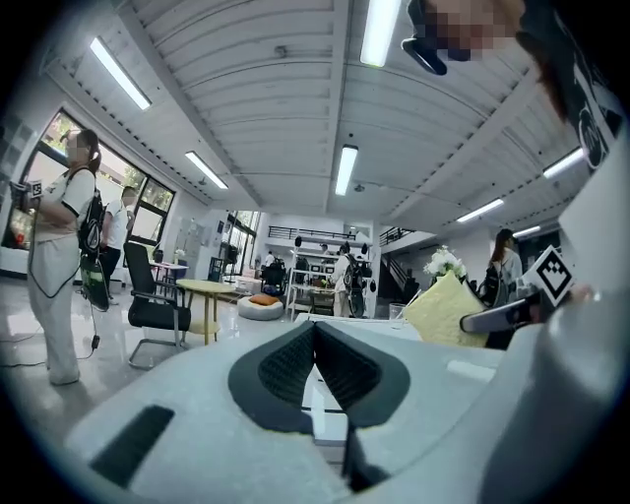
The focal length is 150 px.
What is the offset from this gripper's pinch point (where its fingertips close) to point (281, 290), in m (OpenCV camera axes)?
(-0.838, 0.983, 3.400)

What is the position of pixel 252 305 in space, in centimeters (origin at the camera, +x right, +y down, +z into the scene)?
(-118.1, 108.1, 259.0)

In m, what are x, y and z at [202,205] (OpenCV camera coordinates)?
(-3.415, -1.318, 3.786)

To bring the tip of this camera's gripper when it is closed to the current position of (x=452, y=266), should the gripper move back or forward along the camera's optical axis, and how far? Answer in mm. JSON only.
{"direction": "forward", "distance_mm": 394}

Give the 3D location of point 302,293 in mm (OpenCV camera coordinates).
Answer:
(-295, 1086, 3466)

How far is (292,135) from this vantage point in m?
1.88

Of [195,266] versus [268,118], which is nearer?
[268,118]

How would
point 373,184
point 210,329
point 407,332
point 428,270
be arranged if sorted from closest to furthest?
point 407,332 < point 428,270 < point 210,329 < point 373,184

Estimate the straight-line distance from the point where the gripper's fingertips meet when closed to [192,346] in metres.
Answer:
2.11

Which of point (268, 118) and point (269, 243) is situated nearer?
point (268, 118)

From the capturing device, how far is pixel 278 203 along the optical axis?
4.21 m

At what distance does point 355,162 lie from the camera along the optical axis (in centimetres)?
233.1

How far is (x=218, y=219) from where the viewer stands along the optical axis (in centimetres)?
440.9

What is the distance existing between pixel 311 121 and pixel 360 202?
242.2 cm

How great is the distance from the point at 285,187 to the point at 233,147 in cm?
148.6

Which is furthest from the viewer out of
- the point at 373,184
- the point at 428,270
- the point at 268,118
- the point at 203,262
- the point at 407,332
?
the point at 203,262

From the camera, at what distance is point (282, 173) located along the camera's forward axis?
2803 mm

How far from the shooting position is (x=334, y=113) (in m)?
1.32

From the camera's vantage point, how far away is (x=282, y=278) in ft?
12.26

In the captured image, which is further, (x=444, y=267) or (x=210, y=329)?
(x=210, y=329)

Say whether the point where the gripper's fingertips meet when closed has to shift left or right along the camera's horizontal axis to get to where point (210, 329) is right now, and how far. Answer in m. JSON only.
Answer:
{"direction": "left", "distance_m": 1.084}

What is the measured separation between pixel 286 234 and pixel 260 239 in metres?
0.90

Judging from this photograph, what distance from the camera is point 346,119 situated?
1541mm

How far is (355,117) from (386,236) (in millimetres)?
4220

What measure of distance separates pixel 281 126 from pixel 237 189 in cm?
237.5

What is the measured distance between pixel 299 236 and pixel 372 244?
194.3cm

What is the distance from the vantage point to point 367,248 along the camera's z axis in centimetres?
341.4
